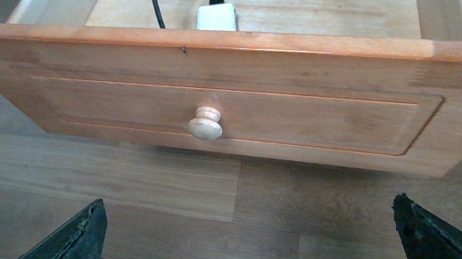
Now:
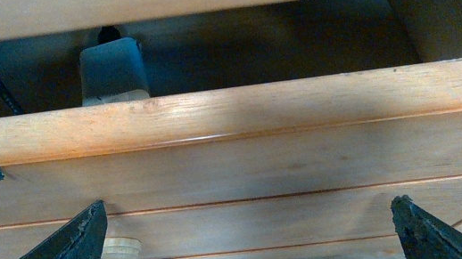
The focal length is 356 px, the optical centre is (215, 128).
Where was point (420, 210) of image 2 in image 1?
on the gripper
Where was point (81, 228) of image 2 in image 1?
on the gripper
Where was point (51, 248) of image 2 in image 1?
on the gripper
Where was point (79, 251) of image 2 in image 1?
on the gripper
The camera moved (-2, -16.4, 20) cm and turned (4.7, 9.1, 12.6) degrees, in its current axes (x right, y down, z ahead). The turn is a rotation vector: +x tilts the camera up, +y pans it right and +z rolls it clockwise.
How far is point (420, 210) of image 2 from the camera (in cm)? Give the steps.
Same point in image 1: it moves with the camera, so can't triangulate
Estimated depth ≈ 8.7 cm
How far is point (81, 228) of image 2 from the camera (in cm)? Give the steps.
Same point in image 1: it moves with the camera, so can't triangulate
Estimated depth ≈ 8.1 cm
